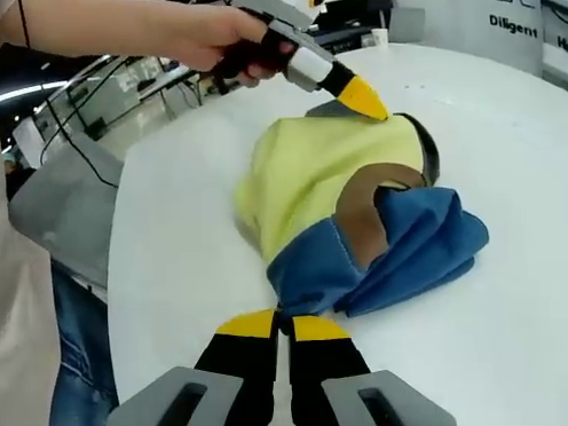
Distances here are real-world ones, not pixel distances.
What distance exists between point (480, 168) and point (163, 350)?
36.4 centimetres

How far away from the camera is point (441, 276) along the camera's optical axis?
0.129m

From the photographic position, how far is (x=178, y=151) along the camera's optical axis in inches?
17.67

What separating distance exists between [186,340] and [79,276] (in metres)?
0.176

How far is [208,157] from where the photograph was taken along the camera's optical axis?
0.381 m

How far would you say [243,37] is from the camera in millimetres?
169

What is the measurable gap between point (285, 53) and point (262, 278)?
18.9 cm

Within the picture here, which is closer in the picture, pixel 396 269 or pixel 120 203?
pixel 396 269

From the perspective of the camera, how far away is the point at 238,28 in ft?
0.525

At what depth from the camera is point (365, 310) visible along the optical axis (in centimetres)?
14.9

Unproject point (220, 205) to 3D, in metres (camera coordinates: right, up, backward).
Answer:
(-0.074, 0.008, -0.278)

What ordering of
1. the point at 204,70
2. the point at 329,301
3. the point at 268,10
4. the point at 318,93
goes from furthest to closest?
the point at 318,93
the point at 204,70
the point at 268,10
the point at 329,301

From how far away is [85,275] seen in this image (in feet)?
0.709

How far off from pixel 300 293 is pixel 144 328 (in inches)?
6.39

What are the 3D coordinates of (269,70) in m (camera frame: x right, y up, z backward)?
(-0.014, 0.140, -0.208)

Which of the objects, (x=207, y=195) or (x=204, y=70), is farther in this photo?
(x=207, y=195)

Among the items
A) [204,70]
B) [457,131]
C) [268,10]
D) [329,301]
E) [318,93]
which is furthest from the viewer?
[318,93]

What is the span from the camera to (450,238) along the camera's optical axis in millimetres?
135

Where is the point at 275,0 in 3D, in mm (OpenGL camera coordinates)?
(-6, 175, -143)

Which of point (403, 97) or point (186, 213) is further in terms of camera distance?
point (403, 97)

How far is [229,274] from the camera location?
203 millimetres

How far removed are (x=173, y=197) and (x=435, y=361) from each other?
352mm

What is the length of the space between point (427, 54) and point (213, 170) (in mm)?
840
